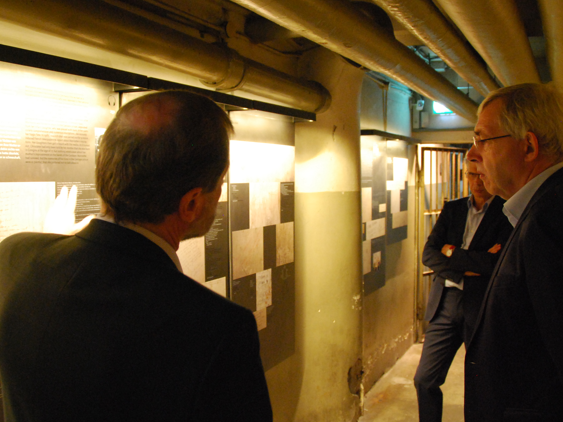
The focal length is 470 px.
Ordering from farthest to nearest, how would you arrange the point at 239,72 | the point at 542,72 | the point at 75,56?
the point at 542,72, the point at 239,72, the point at 75,56

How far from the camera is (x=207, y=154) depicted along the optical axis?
2.96ft

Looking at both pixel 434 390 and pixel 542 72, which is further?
pixel 542 72

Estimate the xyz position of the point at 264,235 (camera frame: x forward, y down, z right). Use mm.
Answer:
(2749, 144, -100)

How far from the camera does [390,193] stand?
471 centimetres

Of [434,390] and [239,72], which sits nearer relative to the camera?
[239,72]

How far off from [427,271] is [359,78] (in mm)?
2869

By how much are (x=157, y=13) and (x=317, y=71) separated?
129 centimetres

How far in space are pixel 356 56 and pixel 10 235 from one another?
179 cm

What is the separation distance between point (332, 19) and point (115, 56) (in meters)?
0.92

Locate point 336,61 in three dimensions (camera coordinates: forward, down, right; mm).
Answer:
(3130, -1001, 368)

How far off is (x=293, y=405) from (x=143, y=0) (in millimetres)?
2615

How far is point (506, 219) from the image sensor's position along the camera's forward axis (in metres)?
2.90

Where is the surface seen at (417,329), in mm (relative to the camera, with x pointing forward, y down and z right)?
(5614, 1412, 1620)

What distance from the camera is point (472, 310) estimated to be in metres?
2.75

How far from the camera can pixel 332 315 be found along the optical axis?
3272 millimetres

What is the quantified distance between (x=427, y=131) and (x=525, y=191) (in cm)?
473

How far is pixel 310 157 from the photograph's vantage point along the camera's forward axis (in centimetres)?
313

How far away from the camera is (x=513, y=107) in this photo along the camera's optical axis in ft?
5.10

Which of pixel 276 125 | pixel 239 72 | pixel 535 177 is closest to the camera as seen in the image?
pixel 535 177

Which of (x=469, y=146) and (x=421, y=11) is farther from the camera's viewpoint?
(x=469, y=146)

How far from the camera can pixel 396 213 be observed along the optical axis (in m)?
4.89

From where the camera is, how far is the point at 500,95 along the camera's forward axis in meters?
1.62
